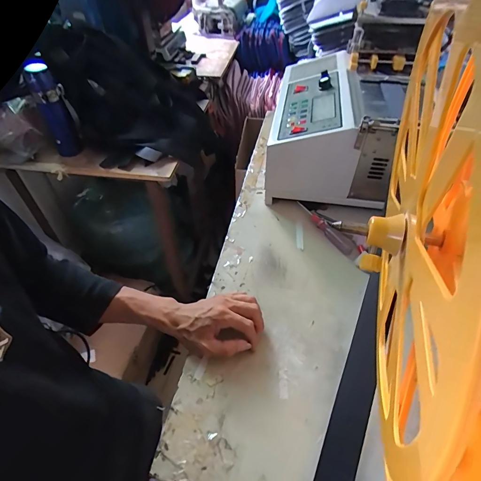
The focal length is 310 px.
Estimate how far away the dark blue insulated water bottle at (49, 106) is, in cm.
87.4
